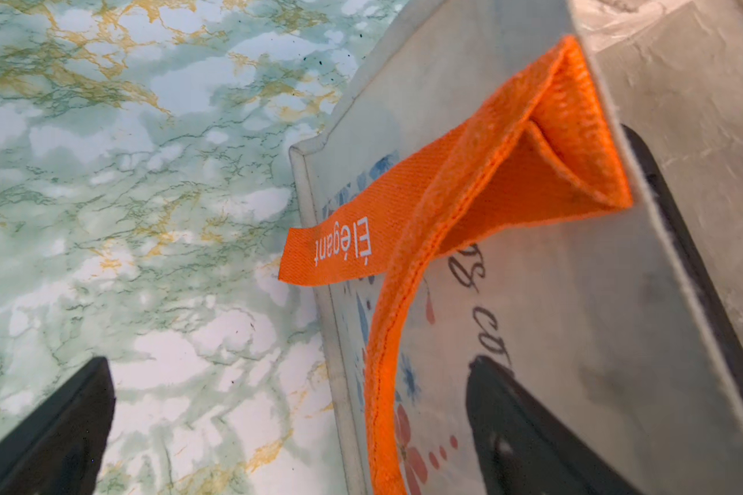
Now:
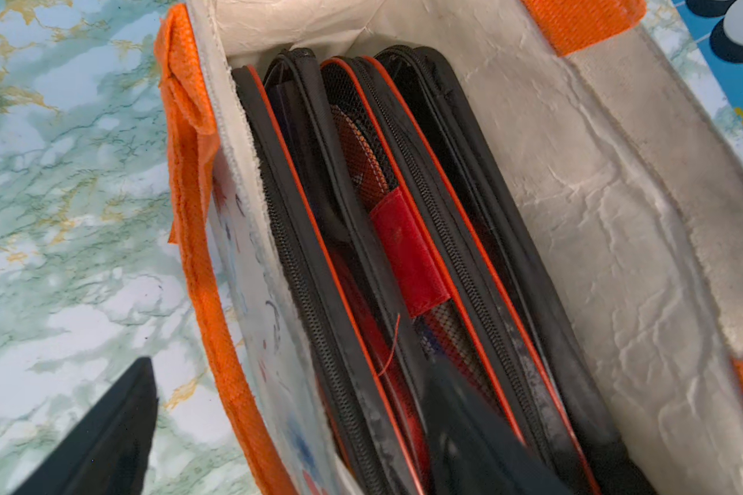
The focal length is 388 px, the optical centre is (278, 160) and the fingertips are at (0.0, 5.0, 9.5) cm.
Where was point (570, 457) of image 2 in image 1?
out of view
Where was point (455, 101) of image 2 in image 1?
[661, 188]
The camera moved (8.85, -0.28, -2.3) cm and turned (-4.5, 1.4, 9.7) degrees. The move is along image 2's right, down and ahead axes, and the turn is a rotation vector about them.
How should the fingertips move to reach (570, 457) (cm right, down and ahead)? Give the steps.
In image 1: out of view, so can't triangulate
Depth ≈ 19.0 cm
Right of the camera ≈ 14.3 cm
Down from the camera ≈ 13.7 cm
Offset = (right, down, depth) − fingertips = (14.3, 13.7, 19.0) − (0.0, 5.0, 9.5) = (14.3, 8.7, 9.5) cm
Between the fingers? no
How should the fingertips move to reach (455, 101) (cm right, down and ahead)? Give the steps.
In image 1: (661, 188)
Lens distortion: small
Without the rotation = (661, 188) rotated by (4.5, -1.4, -9.7) degrees = (641, 94)
Parallax in x = 641 − 455 = 186 px
Pixels from centre = 641 − 278 = 363 px
Depth = (focal length × move right − pixels from centre × move ahead) / parallax = (388 × 8.85 − 363 × (-2.3)) / 186 = (3433.8 − (-834.9)) / 186 = 4268.7 / 186 = 22.9 cm
Right of the camera ≈ 10.4 cm
Down from the camera ≈ -3.3 cm
Offset = (right, down, depth) − fingertips = (10.4, -3.3, 22.9) − (0.0, 5.0, 9.5) = (10.4, -8.3, 13.4) cm
Between the fingers? no
